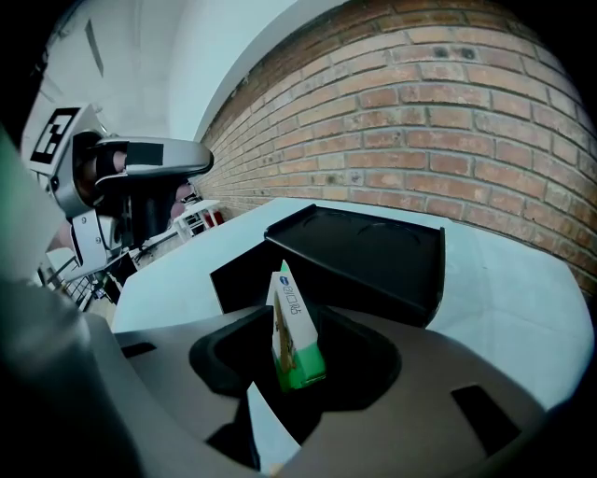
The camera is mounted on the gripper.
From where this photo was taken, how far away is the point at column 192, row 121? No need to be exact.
32 inches
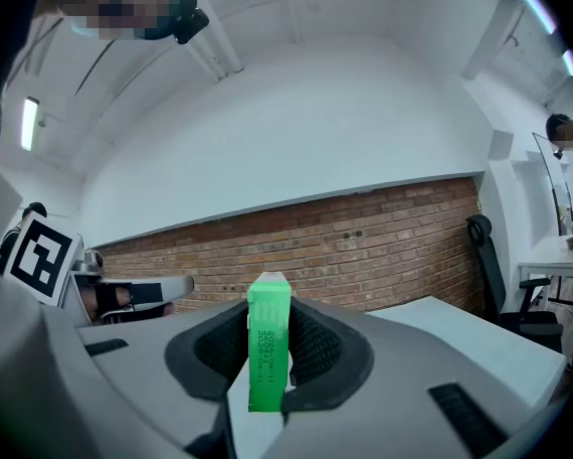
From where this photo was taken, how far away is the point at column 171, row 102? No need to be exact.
42 inches
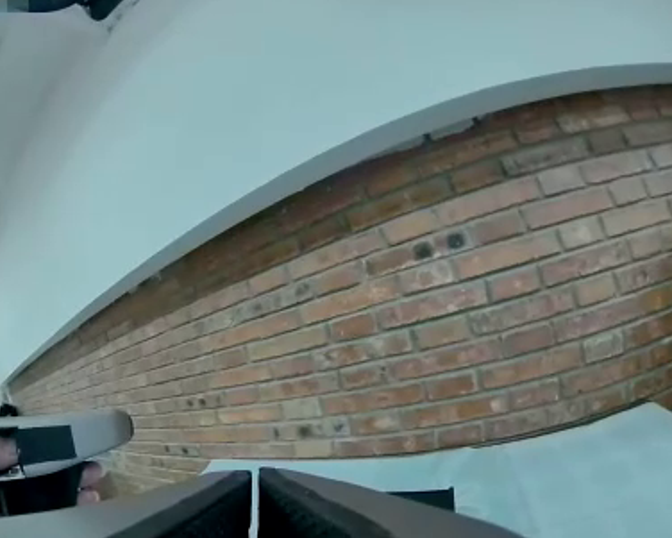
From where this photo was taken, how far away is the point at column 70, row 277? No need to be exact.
30 inches
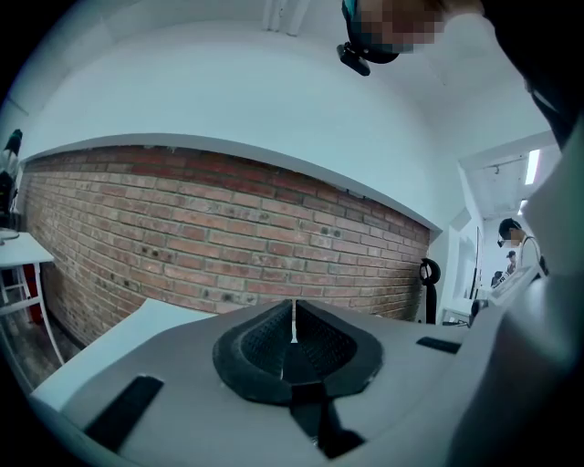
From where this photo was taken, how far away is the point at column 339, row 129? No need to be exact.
21 inches
